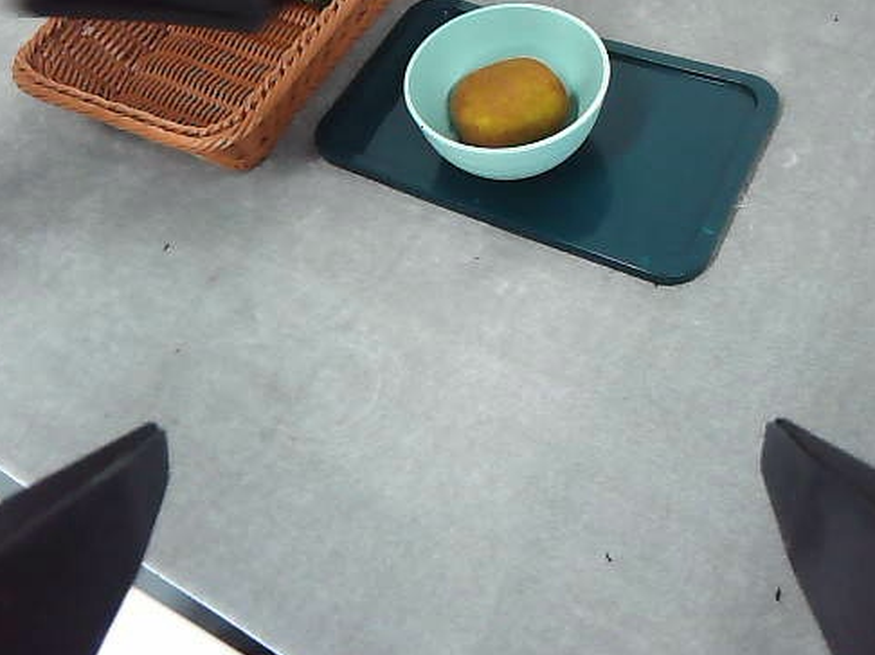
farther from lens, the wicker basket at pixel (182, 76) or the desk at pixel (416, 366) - the wicker basket
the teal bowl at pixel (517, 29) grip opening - 12 cm
